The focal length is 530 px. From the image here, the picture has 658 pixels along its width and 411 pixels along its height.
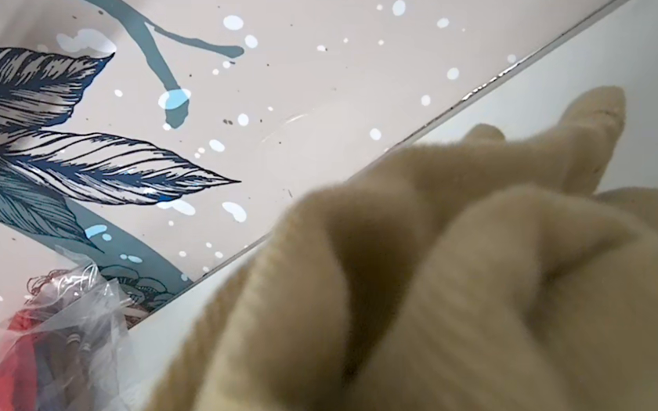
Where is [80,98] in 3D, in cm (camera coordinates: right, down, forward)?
(-21.5, -8.7, 43.1)

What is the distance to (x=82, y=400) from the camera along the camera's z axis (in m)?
0.470

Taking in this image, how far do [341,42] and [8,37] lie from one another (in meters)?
0.261

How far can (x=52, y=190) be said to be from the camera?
0.504m

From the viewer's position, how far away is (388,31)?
0.415 metres

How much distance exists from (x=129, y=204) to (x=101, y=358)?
14.4cm

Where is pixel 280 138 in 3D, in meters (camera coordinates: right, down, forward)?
(-0.047, -0.058, 0.479)

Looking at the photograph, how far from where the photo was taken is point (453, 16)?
0.409 metres

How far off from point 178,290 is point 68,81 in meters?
0.277

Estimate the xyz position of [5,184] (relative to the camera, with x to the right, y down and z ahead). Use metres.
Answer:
(-0.322, -0.020, 0.490)

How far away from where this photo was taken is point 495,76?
436mm

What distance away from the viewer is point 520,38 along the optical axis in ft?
1.372

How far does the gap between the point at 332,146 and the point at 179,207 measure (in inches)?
6.78

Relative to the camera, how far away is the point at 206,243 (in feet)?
1.855

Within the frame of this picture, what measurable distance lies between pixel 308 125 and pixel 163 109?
12.9 cm

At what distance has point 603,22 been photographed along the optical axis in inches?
14.53

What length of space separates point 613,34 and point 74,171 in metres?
0.454

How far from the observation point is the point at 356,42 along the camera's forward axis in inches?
16.52
